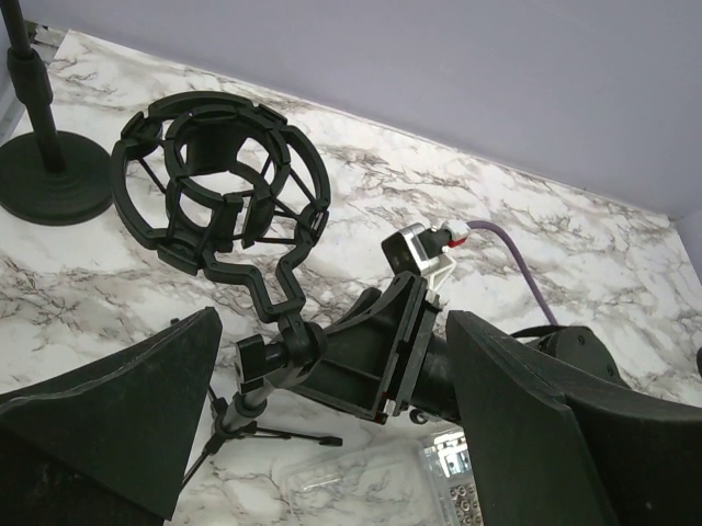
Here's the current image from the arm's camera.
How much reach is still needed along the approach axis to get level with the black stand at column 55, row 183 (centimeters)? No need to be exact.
25 centimeters.
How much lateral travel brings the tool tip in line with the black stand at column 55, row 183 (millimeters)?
285 millimeters to the left.
